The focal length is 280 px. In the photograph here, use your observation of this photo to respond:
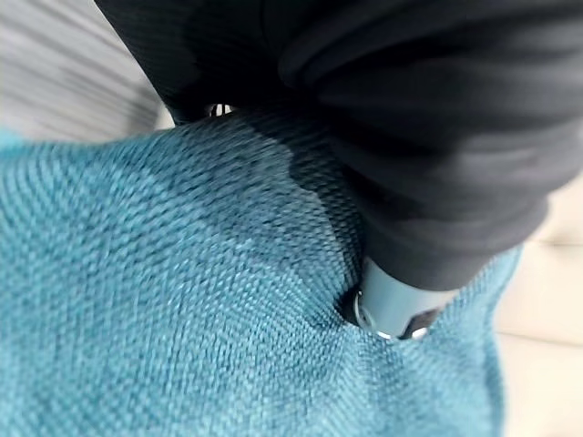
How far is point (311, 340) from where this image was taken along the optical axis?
10.1cm

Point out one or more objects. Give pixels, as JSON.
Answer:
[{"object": "woven cushion", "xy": [182, 320]}, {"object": "cover", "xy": [200, 264]}]

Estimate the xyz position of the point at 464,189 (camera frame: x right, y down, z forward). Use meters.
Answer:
(0.037, -0.010, 0.064)

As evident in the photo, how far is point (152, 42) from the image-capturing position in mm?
123

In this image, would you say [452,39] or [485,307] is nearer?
[452,39]

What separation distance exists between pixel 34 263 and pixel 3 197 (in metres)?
0.02

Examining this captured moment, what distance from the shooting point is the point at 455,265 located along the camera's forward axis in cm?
8.6

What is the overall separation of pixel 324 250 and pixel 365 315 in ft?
0.09

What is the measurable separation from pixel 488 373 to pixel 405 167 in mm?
134

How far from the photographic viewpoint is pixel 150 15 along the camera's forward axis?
0.12m

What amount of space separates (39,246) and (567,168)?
0.16 meters

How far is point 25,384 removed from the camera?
0.10 m

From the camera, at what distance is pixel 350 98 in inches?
2.68

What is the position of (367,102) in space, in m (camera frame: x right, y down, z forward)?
(0.016, -0.030, 0.065)

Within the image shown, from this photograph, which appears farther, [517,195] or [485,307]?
[485,307]

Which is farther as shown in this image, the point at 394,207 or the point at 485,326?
the point at 485,326

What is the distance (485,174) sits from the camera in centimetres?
6.3

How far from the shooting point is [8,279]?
9.5cm
